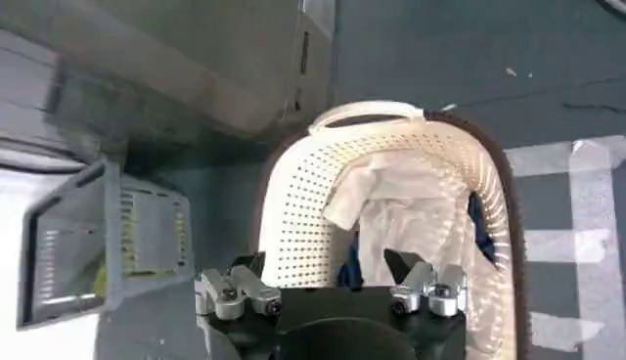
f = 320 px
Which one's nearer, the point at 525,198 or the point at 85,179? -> The point at 525,198.
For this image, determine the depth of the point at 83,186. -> About 570mm.
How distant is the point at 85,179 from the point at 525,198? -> About 683mm.
